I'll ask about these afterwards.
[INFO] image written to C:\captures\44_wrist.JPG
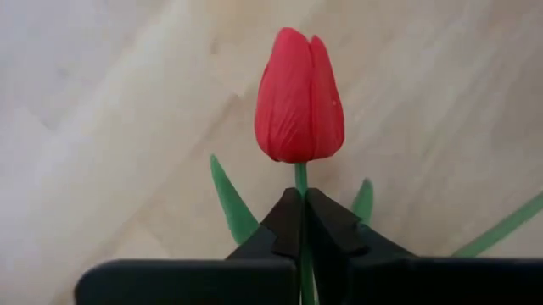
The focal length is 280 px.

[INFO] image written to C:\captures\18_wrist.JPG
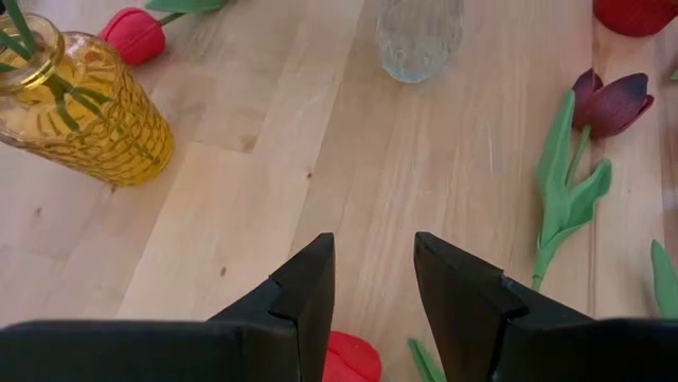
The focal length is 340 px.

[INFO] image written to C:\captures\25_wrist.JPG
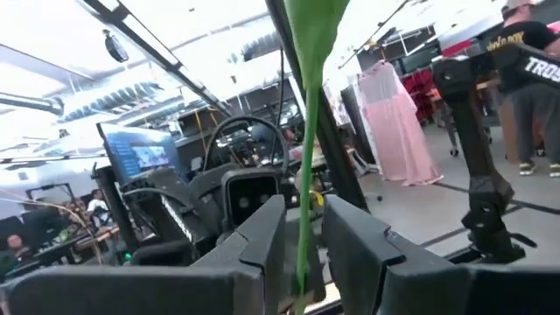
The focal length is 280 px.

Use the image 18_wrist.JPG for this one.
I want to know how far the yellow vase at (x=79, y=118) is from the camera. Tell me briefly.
Somewhere near 17.2 centimetres.

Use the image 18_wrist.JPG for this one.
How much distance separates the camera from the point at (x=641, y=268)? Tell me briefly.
21.6 centimetres or so.

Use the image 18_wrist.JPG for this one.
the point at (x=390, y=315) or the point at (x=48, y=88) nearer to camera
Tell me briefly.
The point at (x=48, y=88) is closer to the camera.

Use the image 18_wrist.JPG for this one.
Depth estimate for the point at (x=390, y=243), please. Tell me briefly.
I'd estimate 22.3 centimetres.

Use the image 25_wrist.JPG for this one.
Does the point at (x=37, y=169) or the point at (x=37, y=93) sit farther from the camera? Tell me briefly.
I'd go with the point at (x=37, y=169).

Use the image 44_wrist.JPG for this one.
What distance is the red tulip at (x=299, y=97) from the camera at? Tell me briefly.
9.3 centimetres, roughly.

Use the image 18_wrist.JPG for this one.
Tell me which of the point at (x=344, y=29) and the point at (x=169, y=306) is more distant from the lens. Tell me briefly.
Looks like the point at (x=344, y=29).

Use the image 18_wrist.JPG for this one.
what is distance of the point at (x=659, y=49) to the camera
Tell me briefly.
Depth: 27.4 centimetres.

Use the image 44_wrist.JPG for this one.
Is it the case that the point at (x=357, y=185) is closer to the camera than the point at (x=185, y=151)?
yes

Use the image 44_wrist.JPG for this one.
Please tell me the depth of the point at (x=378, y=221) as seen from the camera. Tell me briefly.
Roughly 13.7 centimetres from the viewpoint.

